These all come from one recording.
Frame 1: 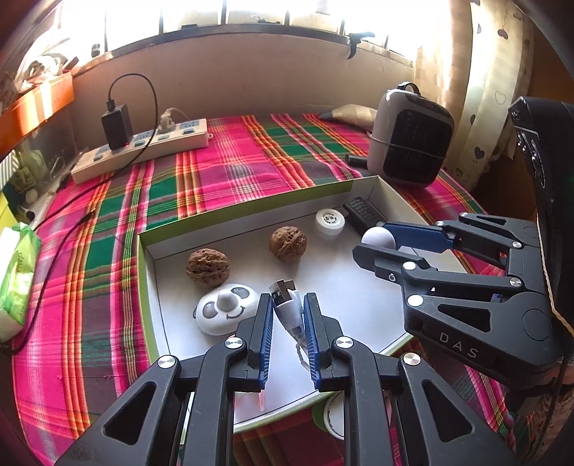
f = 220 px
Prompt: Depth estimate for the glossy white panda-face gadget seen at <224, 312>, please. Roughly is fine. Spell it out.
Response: Thirteen centimetres

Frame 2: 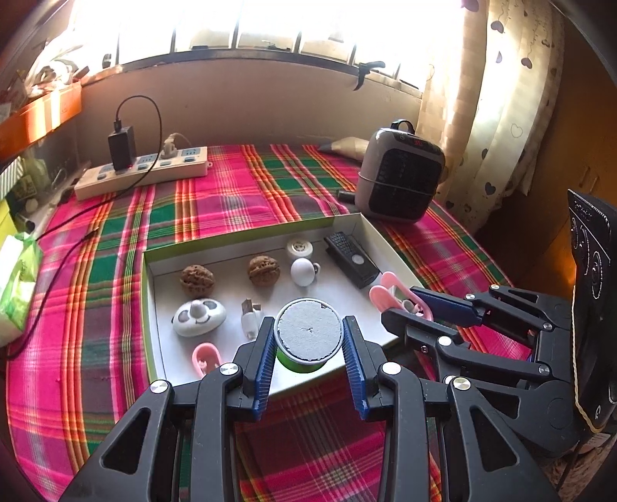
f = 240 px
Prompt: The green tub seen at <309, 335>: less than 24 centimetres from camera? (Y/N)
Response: Y

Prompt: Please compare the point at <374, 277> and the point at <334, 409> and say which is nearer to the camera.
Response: The point at <334, 409>

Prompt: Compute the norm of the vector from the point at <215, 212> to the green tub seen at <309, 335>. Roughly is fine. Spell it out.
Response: Twenty-three centimetres

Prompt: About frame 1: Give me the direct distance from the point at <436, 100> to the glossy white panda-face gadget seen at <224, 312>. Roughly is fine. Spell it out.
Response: Sixty centimetres

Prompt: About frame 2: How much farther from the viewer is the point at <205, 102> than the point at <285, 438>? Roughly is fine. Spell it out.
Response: Twenty-six centimetres

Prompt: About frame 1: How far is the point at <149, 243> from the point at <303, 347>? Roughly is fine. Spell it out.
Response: Fourteen centimetres

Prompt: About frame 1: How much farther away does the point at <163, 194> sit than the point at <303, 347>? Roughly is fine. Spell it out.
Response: Eleven centimetres

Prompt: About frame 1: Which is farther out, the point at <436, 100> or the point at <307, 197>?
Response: The point at <436, 100>

